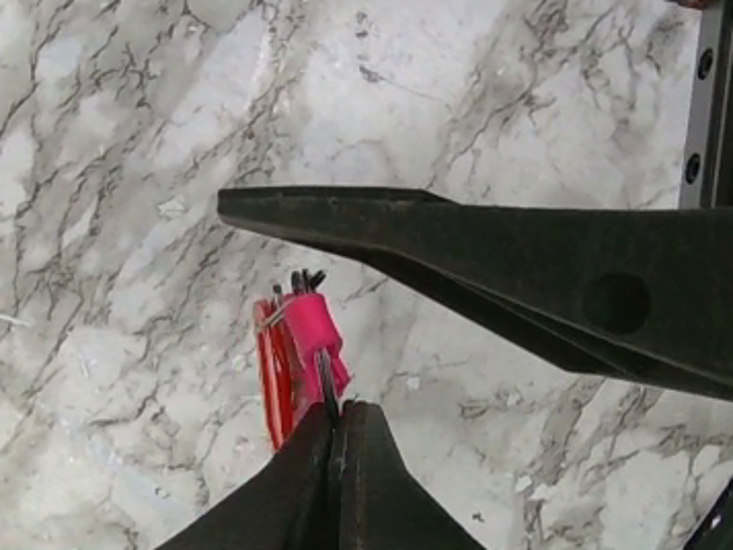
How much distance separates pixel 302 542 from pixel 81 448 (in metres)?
0.261

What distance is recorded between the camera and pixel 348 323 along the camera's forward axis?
340 millimetres

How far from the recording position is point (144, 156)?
1.074 feet

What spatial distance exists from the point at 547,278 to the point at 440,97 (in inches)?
10.15

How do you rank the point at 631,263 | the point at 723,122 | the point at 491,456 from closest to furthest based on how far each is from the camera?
1. the point at 631,263
2. the point at 723,122
3. the point at 491,456

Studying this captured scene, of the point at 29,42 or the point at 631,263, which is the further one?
the point at 29,42

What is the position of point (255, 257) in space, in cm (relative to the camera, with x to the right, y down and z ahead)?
(-4.6, -0.7, 33.4)

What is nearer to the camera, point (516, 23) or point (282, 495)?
point (282, 495)

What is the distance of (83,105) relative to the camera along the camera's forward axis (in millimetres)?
324

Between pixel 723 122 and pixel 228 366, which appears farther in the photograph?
pixel 228 366

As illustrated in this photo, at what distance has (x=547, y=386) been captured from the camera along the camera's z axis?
0.356m

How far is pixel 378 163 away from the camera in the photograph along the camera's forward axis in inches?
13.59

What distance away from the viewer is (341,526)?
3.45 inches

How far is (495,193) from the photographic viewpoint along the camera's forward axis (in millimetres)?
355

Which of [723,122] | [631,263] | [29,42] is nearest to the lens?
[631,263]

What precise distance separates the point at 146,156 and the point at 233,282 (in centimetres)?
6.1

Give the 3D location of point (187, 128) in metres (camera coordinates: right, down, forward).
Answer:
(-0.072, -0.059, 0.331)

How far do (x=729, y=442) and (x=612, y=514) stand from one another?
6.7 cm

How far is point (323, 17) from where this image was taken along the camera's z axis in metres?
0.343

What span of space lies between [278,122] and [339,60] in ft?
0.122

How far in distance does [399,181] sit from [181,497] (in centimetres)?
16.0

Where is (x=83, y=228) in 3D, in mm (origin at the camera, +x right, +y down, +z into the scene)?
(-112, -18, 322)

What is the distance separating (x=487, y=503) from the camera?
1.144 ft
